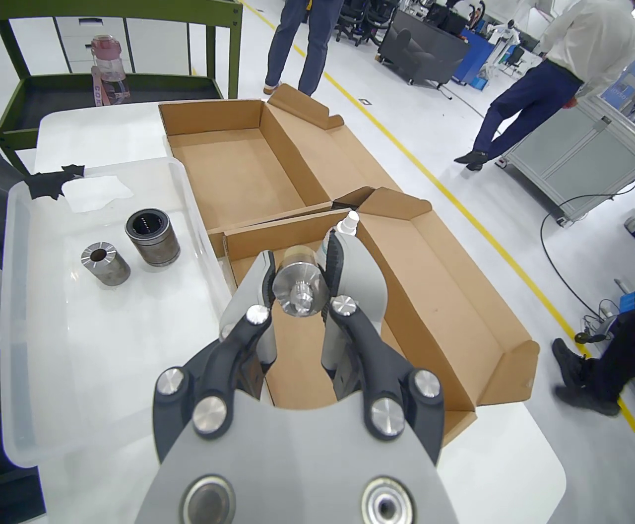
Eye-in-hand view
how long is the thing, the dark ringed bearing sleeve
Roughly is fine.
8 cm
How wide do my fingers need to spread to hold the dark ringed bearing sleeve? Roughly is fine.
5 cm
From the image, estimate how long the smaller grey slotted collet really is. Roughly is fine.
6 cm
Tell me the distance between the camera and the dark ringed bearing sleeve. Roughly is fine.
29 cm
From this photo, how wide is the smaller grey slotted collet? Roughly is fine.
4 cm
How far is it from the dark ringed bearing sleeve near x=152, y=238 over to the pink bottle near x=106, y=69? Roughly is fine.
77 cm
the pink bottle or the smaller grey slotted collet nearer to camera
the smaller grey slotted collet
